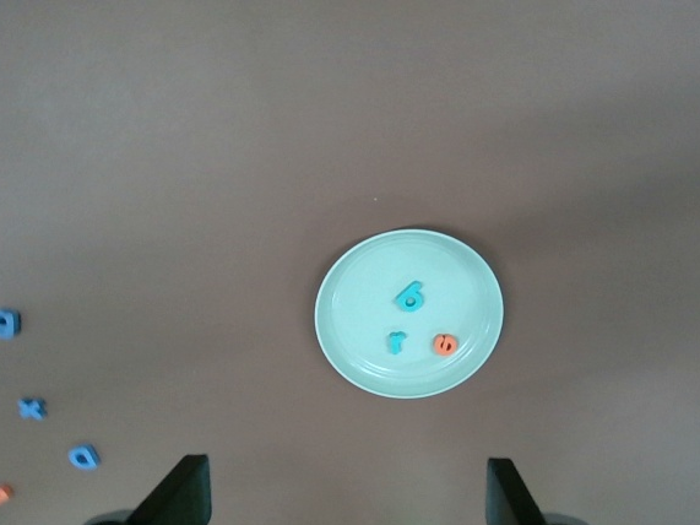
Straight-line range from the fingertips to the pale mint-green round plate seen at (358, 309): 14.0 in.
